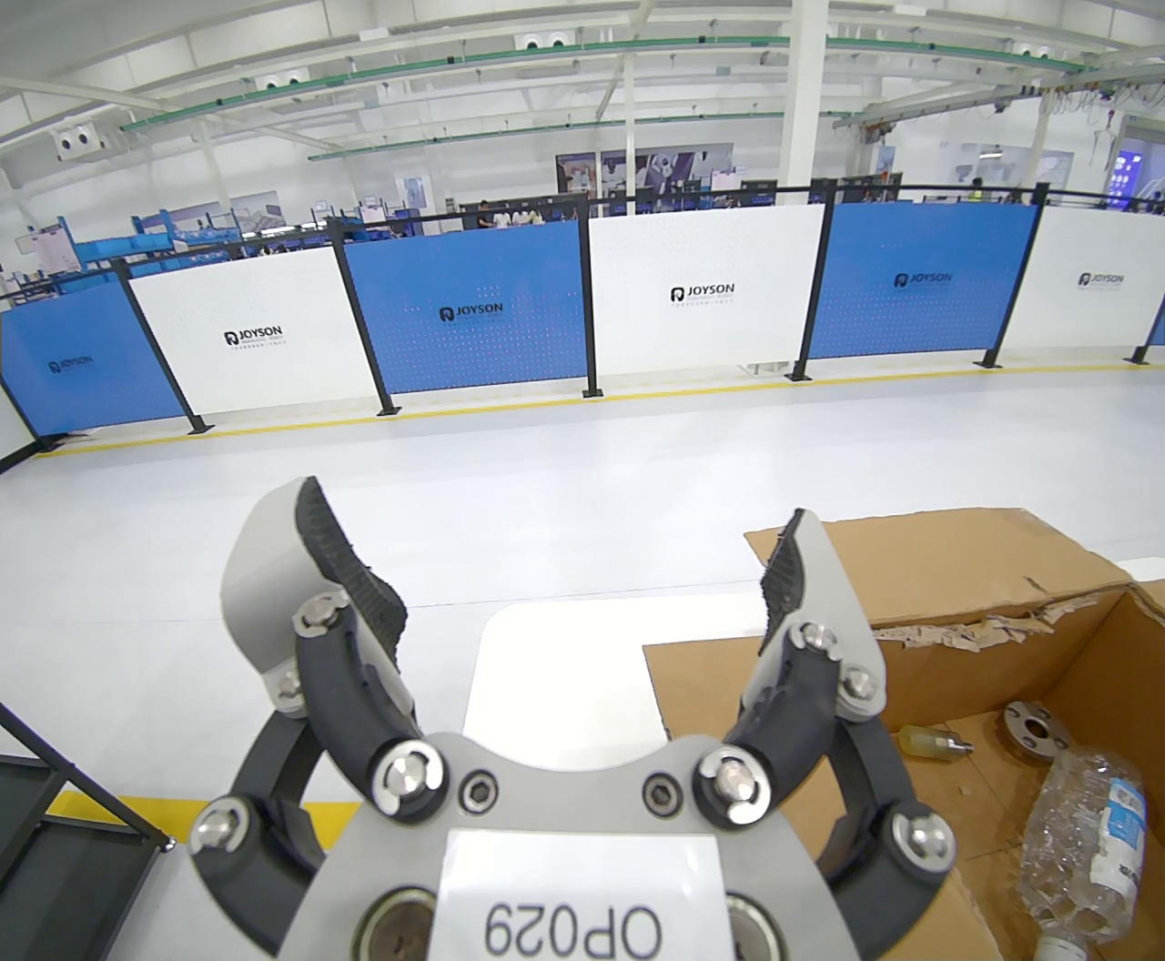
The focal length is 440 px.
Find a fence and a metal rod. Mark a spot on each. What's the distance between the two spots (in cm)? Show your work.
Fence: pixel (722, 278), depth ~ 264.8 cm
Metal rod: pixel (988, 361), depth ~ 296.9 cm
Gap across the image ~ 213.9 cm
Depth gap = 296.9 - 264.8 = 32.1 cm
Distance = sqrt(gap across the image**2 + depth gap**2) = sqrt(213.9**2 + 32.1**2) = 216.3 cm
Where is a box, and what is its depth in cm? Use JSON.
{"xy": [985, 609], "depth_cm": 31.1}
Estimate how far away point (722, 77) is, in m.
7.488
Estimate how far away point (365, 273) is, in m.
2.568
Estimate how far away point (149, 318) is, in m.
2.594
